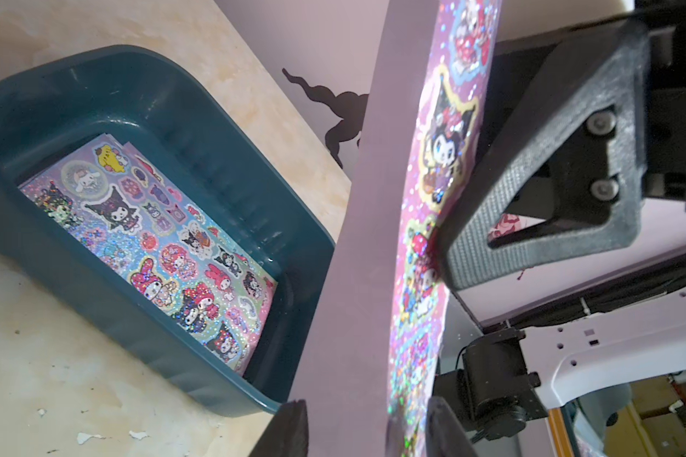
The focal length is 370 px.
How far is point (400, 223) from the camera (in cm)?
9.2
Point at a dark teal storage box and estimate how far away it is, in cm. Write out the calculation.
Location: (118, 91)
Endpoints: (83, 315), (232, 121)
Apparent size = √((232 − 83)² + (315 − 121)²) = 245 px
Real size ≈ 16.7 cm
Distance = focal length × real size / apparent size = 370 × 16.7 / 245 = 25.2 cm
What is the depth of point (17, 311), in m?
0.193
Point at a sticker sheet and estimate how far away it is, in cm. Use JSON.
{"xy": [103, 192], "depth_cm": 24.5}
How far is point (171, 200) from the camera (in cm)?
29.5
